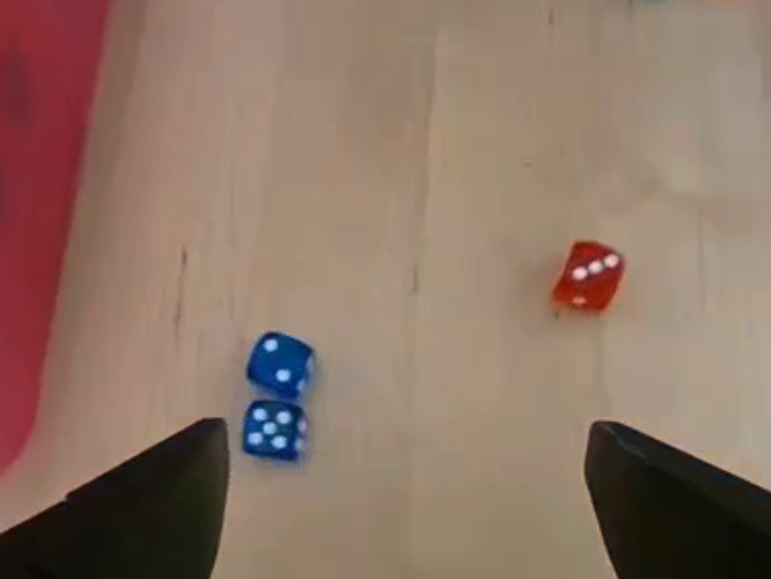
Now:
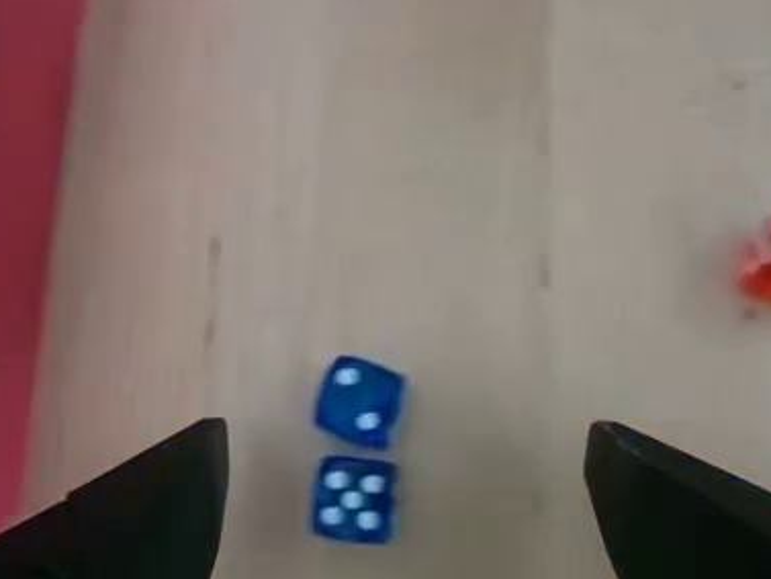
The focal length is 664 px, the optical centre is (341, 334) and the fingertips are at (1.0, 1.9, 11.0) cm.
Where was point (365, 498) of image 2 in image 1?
[278, 427]
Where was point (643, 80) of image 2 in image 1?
[493, 150]
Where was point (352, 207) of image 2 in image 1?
[284, 231]
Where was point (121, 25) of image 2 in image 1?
[127, 90]
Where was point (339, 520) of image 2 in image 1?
[260, 441]
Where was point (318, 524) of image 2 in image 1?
[246, 445]
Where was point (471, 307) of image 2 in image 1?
[363, 304]
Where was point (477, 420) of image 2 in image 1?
[363, 381]
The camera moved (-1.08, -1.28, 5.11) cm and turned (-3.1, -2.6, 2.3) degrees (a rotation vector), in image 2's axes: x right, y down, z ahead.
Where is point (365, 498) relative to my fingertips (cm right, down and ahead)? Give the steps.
Same point in image 1: (278, 427)
Lens distortion: small
With the camera's turn undone = (278, 427) rotated by (3.1, 2.6, -2.3) degrees = (312, 392)
Parallax in y = 392 − 498 = -106 px
Pixels from centre = 392 − 334 = 58 px
Depth = (focal length × move down − pixels from centre × move ahead) / parallax = (664 × (-1.28) − 58 × 5.11) / (-106) = (-849.92 − 296.38) / (-106) = -1146.3 / (-106) = 10.8 cm
Right of the camera = (x − centre x) × depth / focal length = (365 − 341) × 10.8 / 664 = 0.4 cm
Down from the camera = (y − centre y) × depth / focal length = (498 − 334) × 10.8 / 664 = 2.7 cm
Offset = (right, down, depth) − fingertips = (0.4, 2.7, 10.8) − (1.0, 1.9, 11.0) = (-0.6, 0.8, -0.2) cm
Between the fingers? yes
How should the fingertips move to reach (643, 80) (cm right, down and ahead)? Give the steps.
Same point in image 1: (493, 150)
Lens distortion: small
With the camera's turn undone = (493, 150) rotated by (3.1, 2.6, -2.3) degrees = (519, 102)
Parallax in x = 519 − 643 = -124 px
Pixels from centre = 519 − 341 = 178 px
Depth = (focal length × move right − pixels from centre × move ahead) / parallax = (664 × (-1.08) − 178 × 5.11) / (-124) = (-717.12 − 909.58) / (-124) = -1626.7 / (-124) = 13.1 cm
Right of the camera = (x − centre x) × depth / focal length = (643 − 341) × 13.1 / 664 = 6.0 cm
Down from the camera = (y − centre y) × depth / focal length = (80 − 334) × 13.1 / 664 = -5.0 cm
Offset = (right, down, depth) − fingertips = (6.0, -5.0, 13.1) − (1.0, 1.9, 11.0) = (5.0, -6.9, 2.1) cm
Between the fingers? no
